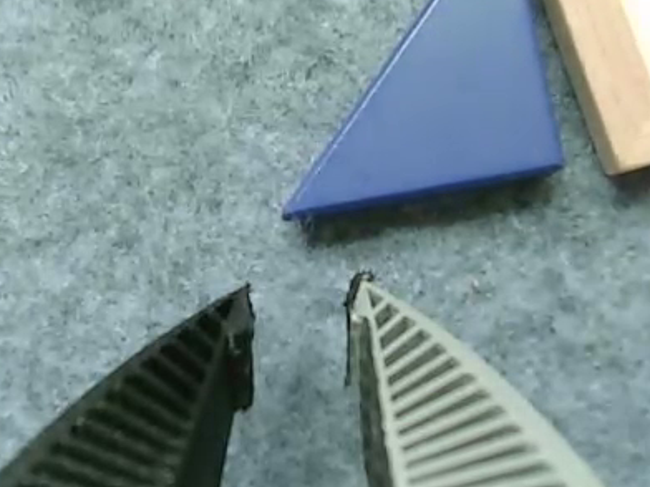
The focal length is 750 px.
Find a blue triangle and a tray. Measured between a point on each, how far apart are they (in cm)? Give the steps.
Blue triangle: pixel (443, 95), depth ≈ 12.6 cm
Tray: pixel (587, 2), depth ≈ 12.4 cm
Difference in the image plane ≈ 2.8 cm
Depth difference = 12.6 - 12.4 = 0.2 cm
Straight-line distance = √(difference in the image plane² + depth difference²) = √(2.8² + 0.2²) = 2.8 cm
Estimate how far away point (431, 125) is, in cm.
12.6
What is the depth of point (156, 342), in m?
0.11
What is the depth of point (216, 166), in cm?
14.0
